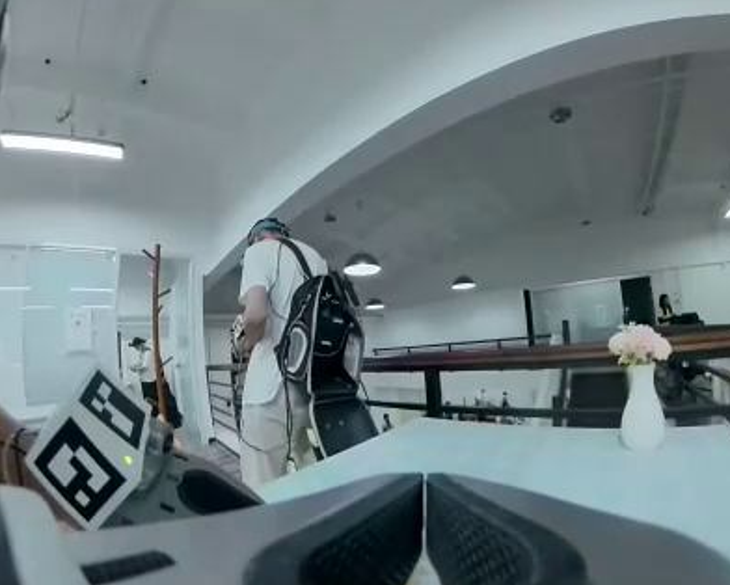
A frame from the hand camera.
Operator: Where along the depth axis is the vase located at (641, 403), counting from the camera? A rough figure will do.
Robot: 15 inches
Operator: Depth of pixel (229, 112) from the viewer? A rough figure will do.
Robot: 110 inches
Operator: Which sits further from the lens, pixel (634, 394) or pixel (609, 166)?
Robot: pixel (609, 166)
